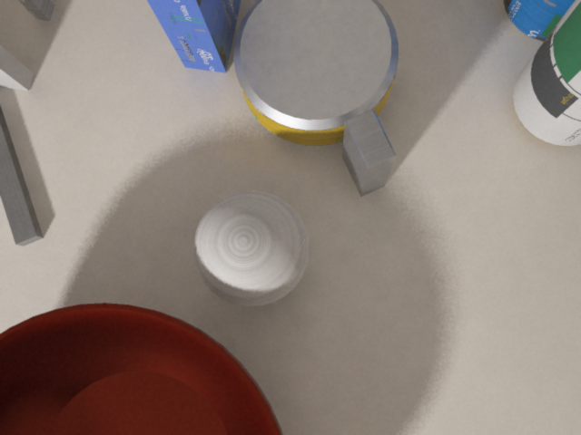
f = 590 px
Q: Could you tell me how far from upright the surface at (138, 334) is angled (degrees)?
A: 36
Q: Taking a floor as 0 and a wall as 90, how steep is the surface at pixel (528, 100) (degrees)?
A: 90
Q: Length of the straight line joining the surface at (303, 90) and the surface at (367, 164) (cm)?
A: 6.0
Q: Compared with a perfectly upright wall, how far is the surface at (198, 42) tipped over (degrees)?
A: 0
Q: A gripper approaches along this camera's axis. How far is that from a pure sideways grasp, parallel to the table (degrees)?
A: 79
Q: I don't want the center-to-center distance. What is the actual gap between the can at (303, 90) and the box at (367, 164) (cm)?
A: 0.7
